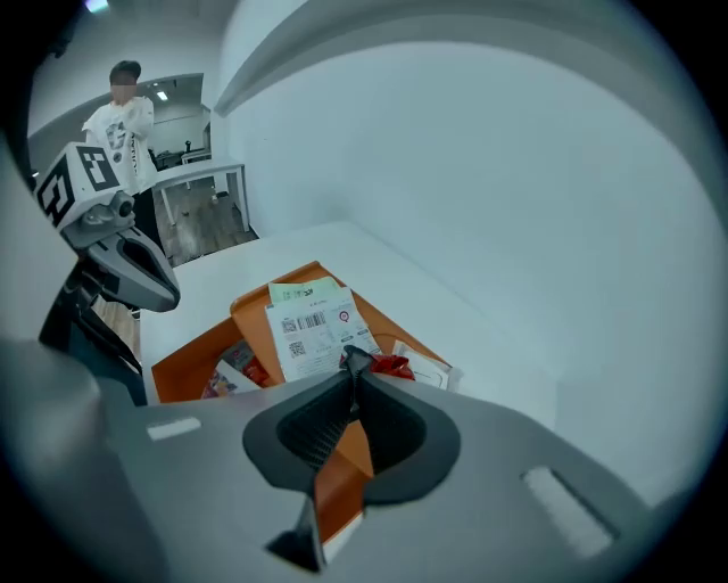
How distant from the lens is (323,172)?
0.58 metres

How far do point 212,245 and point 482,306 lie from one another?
2363 millimetres

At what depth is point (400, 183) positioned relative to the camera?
15.84 inches

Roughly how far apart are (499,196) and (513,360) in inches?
13.68

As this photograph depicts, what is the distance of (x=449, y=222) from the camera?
0.36 m

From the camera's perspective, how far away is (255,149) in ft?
3.24

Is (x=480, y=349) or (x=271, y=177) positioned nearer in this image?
(x=480, y=349)

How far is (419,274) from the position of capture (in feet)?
1.40

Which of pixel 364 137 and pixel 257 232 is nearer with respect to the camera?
pixel 364 137

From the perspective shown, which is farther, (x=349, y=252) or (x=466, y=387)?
(x=349, y=252)

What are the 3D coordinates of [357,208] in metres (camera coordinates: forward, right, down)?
(0.537, -0.013, -0.256)

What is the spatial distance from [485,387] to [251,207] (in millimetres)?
2050

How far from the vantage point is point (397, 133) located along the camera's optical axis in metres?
0.35

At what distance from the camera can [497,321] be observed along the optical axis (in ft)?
1.15

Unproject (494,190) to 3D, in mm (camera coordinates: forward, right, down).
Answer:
(265, 262, -191)

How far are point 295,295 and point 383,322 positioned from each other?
0.11m

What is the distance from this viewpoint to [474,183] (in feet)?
0.94

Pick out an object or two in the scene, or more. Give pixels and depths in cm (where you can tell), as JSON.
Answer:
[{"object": "small red packet", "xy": [391, 368]}, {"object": "barcode packet", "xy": [306, 331], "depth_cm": 16.5}]
